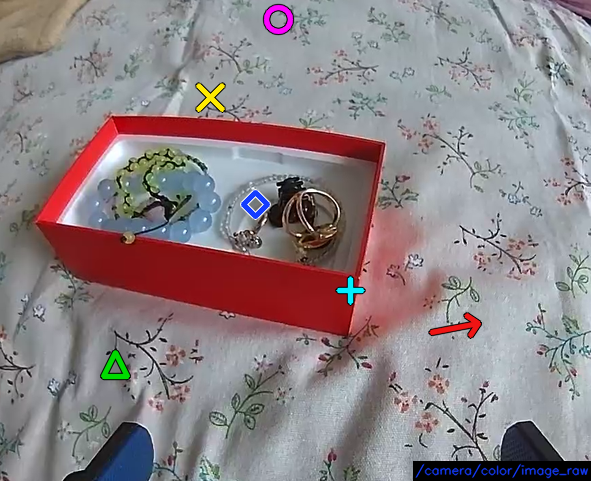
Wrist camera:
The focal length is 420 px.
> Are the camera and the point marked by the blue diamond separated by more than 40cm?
No
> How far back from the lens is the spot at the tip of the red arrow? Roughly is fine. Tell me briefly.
I'd say 21cm.
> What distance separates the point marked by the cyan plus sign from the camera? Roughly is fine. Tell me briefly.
Roughly 18cm from the viewpoint.
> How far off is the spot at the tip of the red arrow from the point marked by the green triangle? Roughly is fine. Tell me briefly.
20cm or so.
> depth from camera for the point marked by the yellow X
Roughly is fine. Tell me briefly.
Approximately 35cm.
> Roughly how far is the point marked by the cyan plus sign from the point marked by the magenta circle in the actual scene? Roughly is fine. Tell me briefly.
~32cm
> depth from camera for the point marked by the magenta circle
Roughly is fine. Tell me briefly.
Around 38cm.
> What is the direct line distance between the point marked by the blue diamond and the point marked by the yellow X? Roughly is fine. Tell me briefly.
They're about 16cm apart.
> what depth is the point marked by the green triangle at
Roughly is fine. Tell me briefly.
About 21cm.
